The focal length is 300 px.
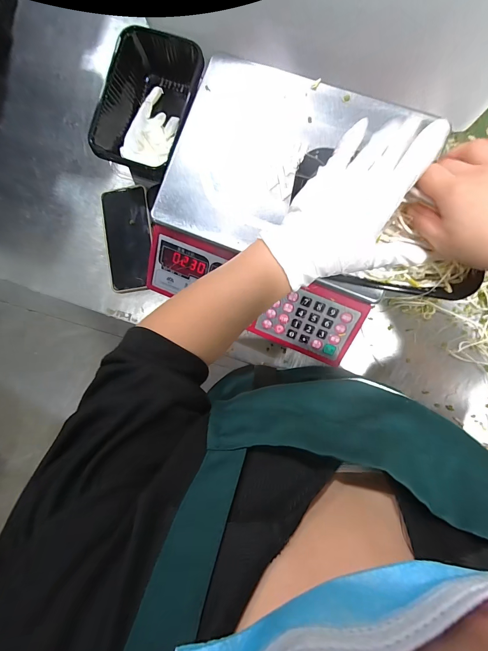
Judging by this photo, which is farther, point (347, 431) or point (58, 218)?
point (58, 218)

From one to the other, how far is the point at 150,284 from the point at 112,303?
0.086 m

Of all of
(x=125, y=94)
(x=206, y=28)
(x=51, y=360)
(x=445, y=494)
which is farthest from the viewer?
(x=51, y=360)

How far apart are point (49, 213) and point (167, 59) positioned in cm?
29.4

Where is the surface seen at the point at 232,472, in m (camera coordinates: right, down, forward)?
(-0.008, 0.097, 0.201)

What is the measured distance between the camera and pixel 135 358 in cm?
26.2

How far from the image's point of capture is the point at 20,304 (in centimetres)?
119.8

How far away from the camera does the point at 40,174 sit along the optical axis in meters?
0.497

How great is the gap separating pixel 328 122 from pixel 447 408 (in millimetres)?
408

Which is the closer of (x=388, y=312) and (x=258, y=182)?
(x=258, y=182)

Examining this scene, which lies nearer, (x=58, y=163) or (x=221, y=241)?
(x=221, y=241)

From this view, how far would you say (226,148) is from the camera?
0.369 metres

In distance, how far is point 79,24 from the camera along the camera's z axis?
0.497m

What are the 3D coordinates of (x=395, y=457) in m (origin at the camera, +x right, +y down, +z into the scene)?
(0.099, 0.087, 0.199)

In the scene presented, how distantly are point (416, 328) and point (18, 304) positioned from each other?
136.7 cm

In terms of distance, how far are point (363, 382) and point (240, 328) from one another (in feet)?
0.408

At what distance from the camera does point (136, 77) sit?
1.492 ft

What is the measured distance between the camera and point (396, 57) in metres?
0.357

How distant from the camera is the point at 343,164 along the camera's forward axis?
0.263 meters

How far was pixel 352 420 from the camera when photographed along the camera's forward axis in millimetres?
224

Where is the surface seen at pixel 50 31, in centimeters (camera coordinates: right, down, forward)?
(-31.8, -48.4, 50.2)

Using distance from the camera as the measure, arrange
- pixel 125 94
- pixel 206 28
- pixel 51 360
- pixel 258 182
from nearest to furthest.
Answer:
1. pixel 258 182
2. pixel 206 28
3. pixel 125 94
4. pixel 51 360

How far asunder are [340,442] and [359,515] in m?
0.043
